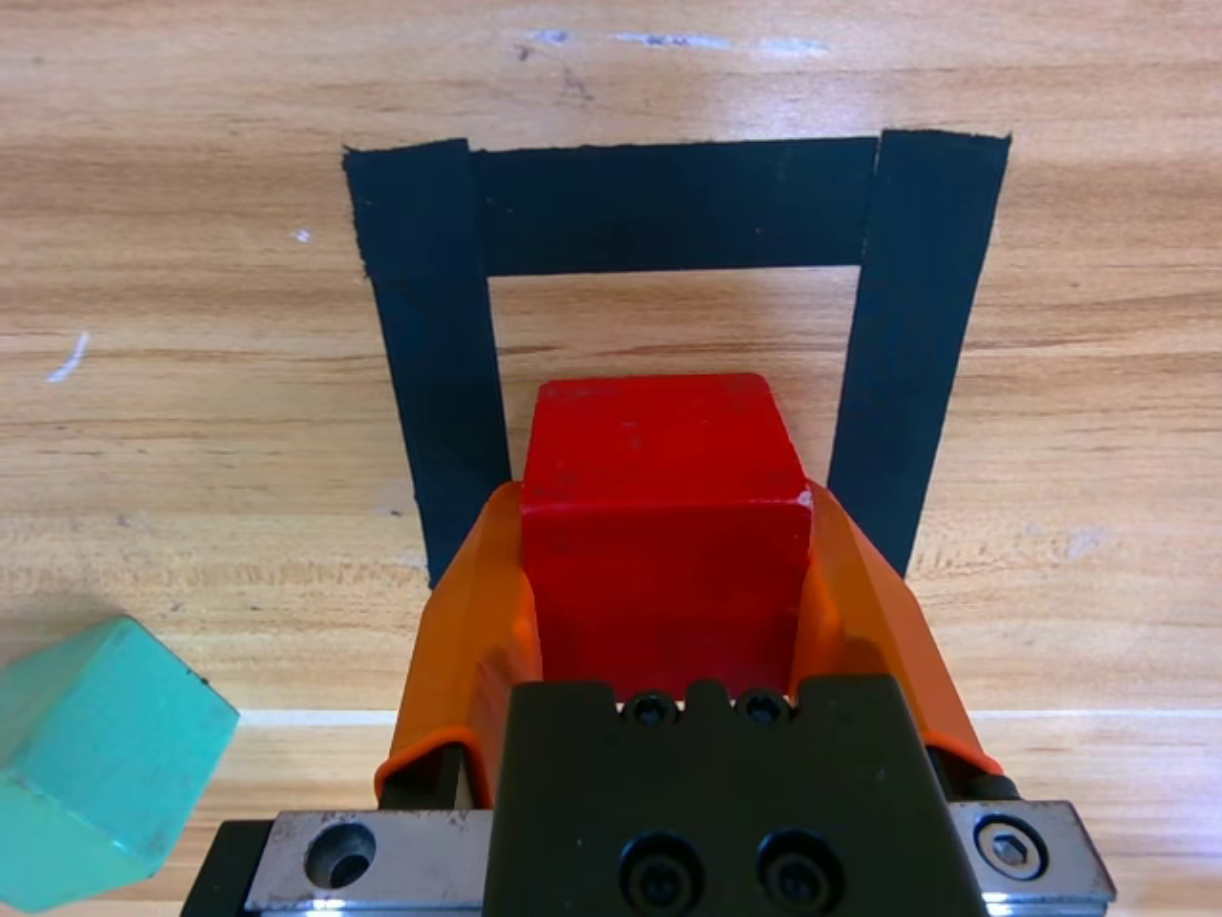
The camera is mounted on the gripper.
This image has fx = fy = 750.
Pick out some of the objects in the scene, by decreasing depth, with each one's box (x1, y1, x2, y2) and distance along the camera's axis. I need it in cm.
green block: [0, 617, 239, 911]; 15.5 cm
black tape: [346, 141, 510, 585]; 12.1 cm
black tape: [474, 138, 878, 275]; 11.9 cm
black tape: [829, 132, 1010, 575]; 11.8 cm

